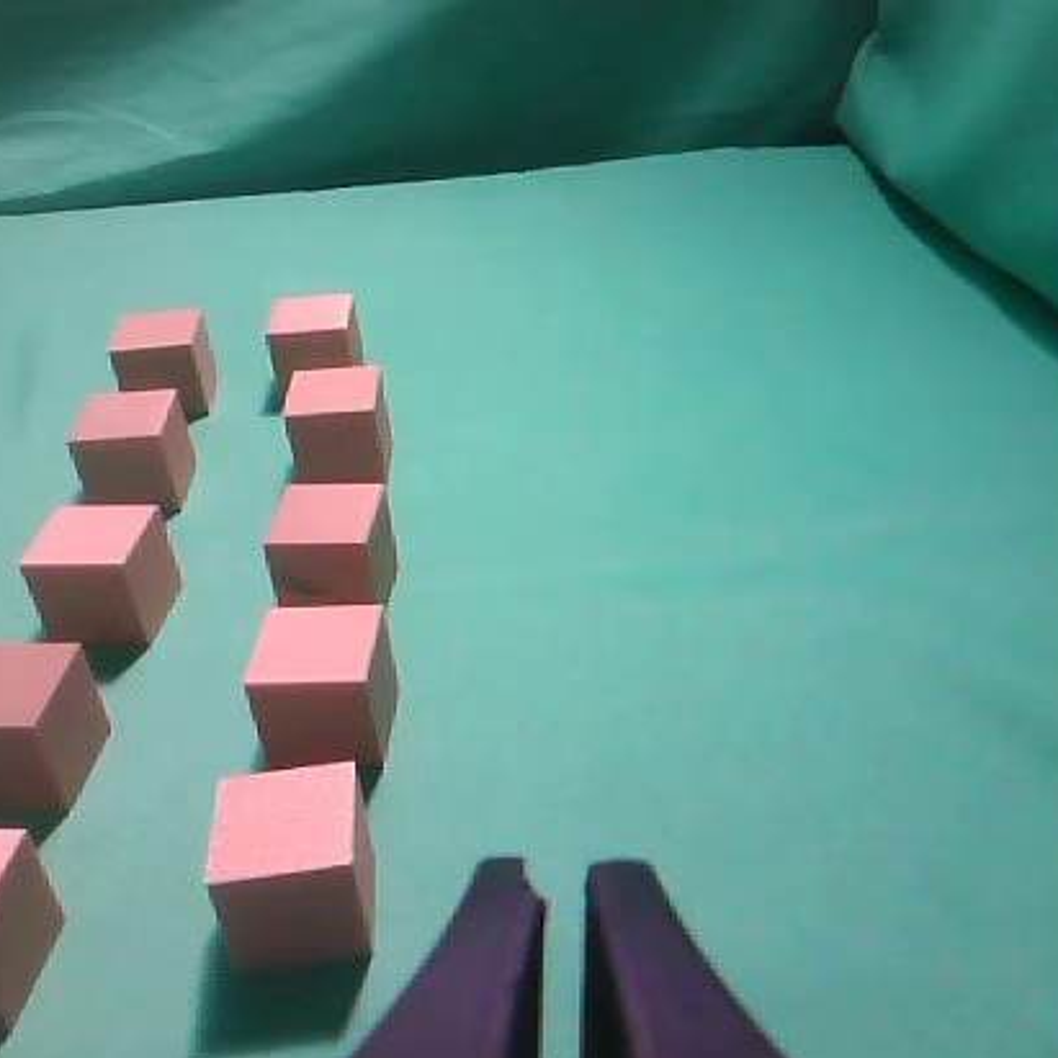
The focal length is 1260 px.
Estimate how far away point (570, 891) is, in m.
0.284
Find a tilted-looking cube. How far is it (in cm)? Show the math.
Pixel: (11, 732)
Endpoints: (12, 644), (12, 812)
Size in pixels = 812 - 644 = 168 px
Physical size: about 4.1 cm
Distance = focal length * physical size / size in pixels = 1260 * 4.1 / 168 = 30.8 cm
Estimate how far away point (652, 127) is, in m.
0.681
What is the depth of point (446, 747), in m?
0.320
